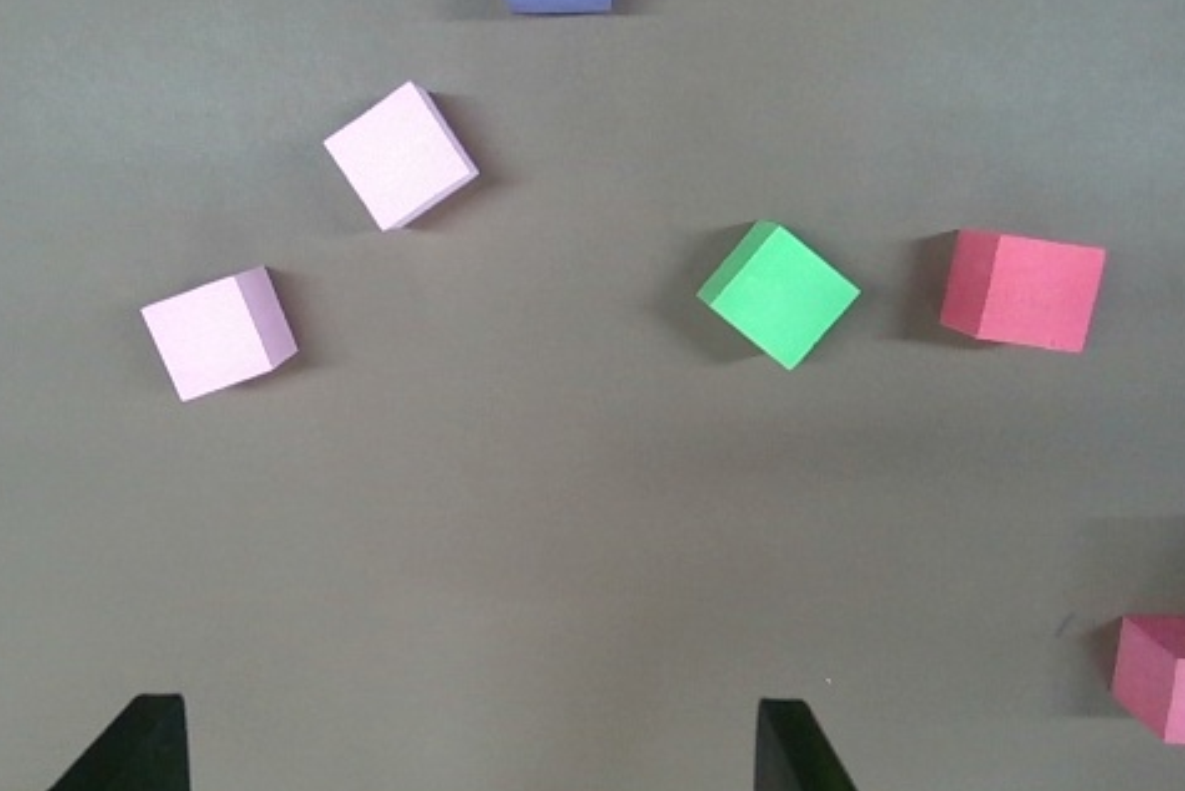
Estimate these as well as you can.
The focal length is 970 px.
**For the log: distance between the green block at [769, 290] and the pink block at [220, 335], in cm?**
about 32.0 centimeters

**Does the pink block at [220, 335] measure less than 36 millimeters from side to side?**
no

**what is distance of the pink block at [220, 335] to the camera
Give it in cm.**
about 56.8 centimeters

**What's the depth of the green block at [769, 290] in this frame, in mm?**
about 552 millimeters

